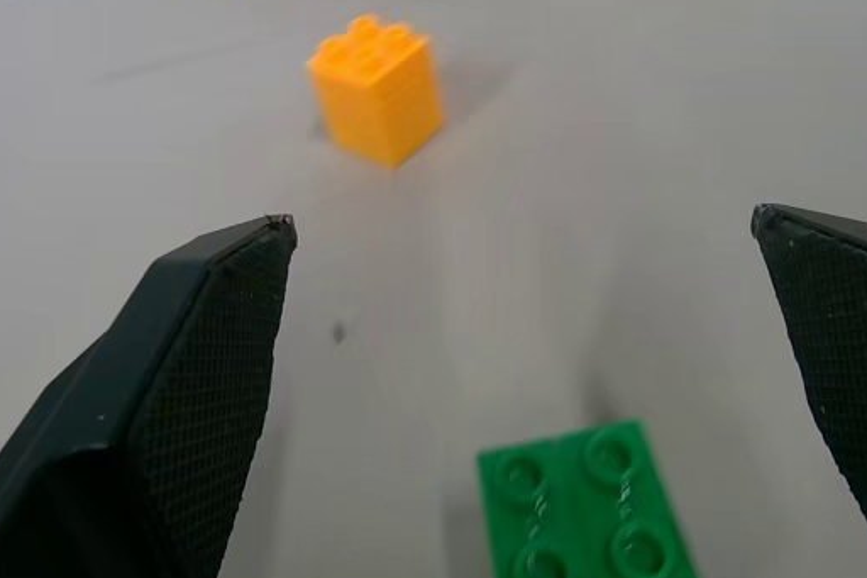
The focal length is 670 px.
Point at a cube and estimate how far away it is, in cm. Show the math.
Location: (586, 512)
Endpoints: (490, 538), (673, 510)
Size in pixels = √((673 - 490)² + (538 - 510)²) = 185 px
Physical size ≈ 2.9 cm
Depth = focal length · physical size / size in pixels = 670 · 2.9 / 185 = 10.5 cm
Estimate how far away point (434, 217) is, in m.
0.21
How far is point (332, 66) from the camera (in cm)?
21.3
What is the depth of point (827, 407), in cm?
8.3
